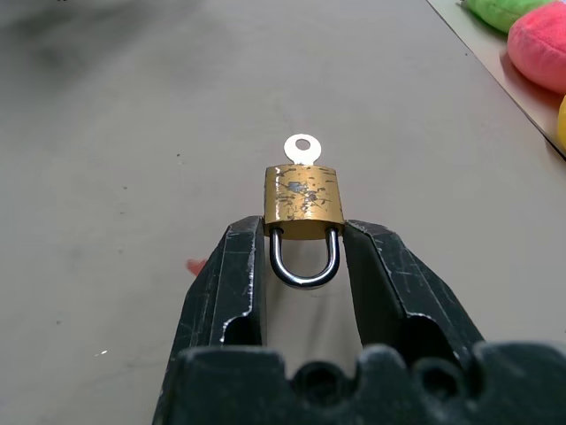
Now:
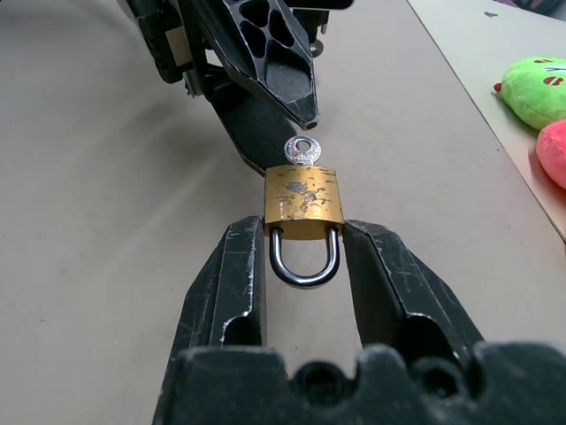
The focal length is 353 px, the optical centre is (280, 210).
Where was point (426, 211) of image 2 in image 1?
[393, 119]
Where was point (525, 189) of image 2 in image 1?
[500, 91]
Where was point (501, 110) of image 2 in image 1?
[469, 19]
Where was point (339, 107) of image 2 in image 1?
[287, 26]
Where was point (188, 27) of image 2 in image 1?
out of view
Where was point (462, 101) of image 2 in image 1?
[424, 13]
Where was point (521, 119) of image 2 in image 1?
[489, 23]
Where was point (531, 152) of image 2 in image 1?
[502, 56]
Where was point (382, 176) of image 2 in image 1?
[341, 89]
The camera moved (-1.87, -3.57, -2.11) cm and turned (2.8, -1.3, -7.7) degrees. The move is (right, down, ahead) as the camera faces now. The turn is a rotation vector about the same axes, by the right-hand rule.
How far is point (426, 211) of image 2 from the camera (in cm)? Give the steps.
In image 1: (393, 119)
Lens distortion: small
With the camera's turn undone = (393, 119) rotated by (-2.8, 1.3, 7.7) degrees = (411, 153)
Shift in y = 153 - 211 = -58 px
Pixels from centre = 153 - 210 = -57 px
Depth = (focal length * move down - pixels from centre * move ahead) / shift = (353 * (-3.57) - (-57) * (-2.11)) / (-58) = (-1260.21 - 120.27) / (-58) = -1380.48 / (-58) = 23.8 cm
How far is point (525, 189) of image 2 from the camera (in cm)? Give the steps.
In image 1: (500, 91)
Lens distortion: small
With the camera's turn undone = (500, 91) rotated by (-2.8, 1.3, 7.7) degrees = (521, 139)
Shift in y = 139 - 189 = -50 px
Pixels from centre = 139 - 210 = -71 px
Depth = (focal length * move down - pixels from centre * move ahead) / shift = (353 * (-3.57) - (-71) * (-2.11)) / (-50) = (-1260.21 - 149.81) / (-50) = -1410.02 / (-50) = 28.2 cm
